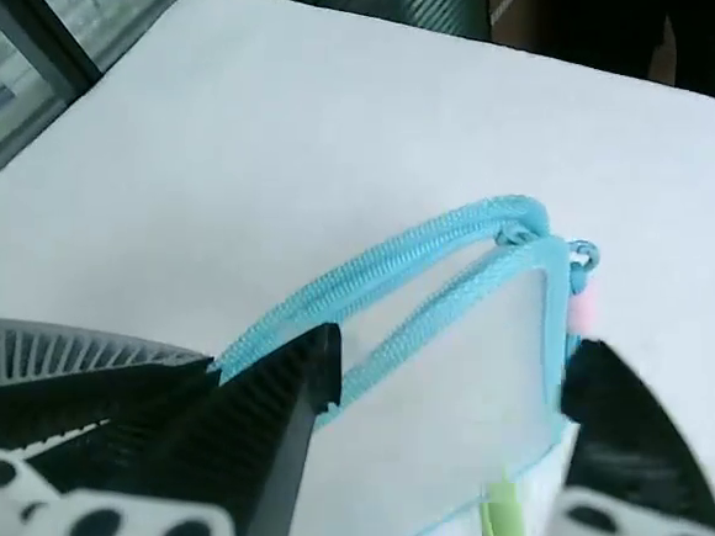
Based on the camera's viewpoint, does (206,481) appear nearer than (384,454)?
Yes

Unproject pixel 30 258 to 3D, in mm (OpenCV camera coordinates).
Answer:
(-277, -8, 483)

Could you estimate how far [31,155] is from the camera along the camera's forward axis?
554mm

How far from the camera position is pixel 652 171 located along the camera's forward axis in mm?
383

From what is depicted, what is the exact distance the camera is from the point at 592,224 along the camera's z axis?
37.3 cm

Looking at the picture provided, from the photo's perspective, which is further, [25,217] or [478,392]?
[25,217]

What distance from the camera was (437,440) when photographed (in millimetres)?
331

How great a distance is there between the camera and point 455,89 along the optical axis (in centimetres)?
46.8

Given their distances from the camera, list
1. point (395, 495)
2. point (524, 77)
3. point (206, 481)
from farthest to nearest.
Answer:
point (524, 77)
point (395, 495)
point (206, 481)

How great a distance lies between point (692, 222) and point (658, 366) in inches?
4.13

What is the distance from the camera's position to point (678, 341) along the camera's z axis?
12.67 inches

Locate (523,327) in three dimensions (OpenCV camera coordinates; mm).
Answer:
(106, 38, 353)

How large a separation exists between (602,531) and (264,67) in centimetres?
53.6

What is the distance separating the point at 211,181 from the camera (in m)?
0.48

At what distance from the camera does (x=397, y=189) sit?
0.43 metres

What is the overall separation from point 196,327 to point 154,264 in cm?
7.5

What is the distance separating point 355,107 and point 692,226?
0.914 feet

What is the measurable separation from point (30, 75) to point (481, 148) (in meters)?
0.48

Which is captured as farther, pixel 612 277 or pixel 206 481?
pixel 612 277

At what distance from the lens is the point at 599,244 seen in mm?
365

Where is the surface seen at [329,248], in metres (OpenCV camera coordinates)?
(-0.021, -0.015, 0.416)

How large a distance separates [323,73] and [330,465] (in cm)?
35.1

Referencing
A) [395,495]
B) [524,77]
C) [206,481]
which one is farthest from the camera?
[524,77]
